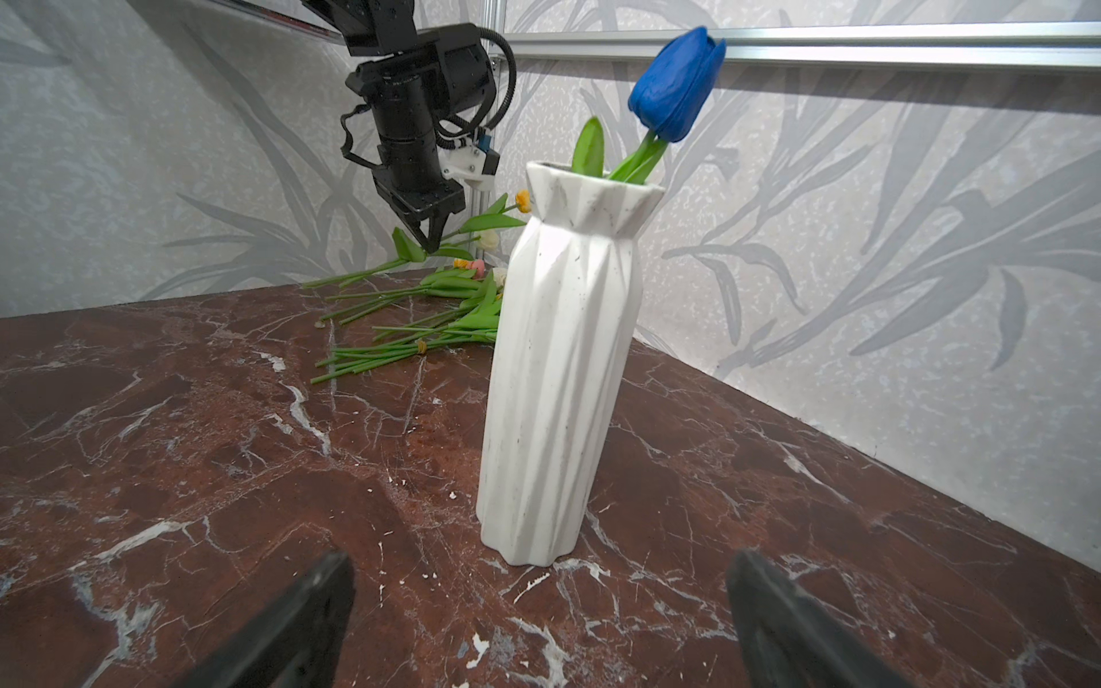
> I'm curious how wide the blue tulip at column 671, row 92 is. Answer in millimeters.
29
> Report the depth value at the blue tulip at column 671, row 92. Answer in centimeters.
17.6
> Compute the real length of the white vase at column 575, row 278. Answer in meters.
0.236
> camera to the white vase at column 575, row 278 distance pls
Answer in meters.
0.189
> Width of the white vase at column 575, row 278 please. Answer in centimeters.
7.4
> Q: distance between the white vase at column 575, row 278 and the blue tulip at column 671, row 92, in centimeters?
8.9
